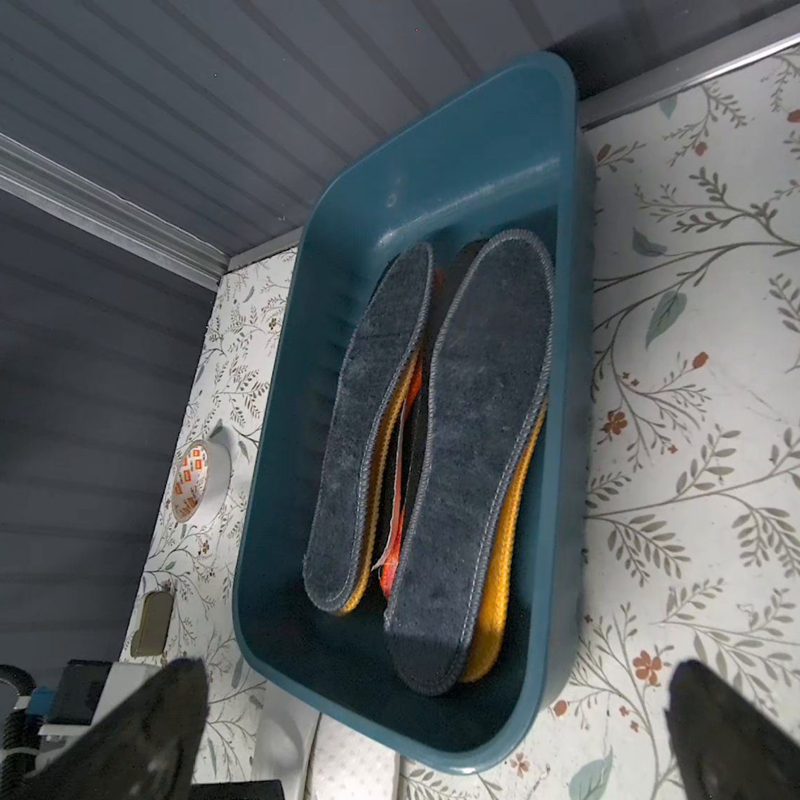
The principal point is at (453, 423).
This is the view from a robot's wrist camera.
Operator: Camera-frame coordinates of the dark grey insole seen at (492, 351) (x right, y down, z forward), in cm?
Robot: 3.1, -3.6, 28.4
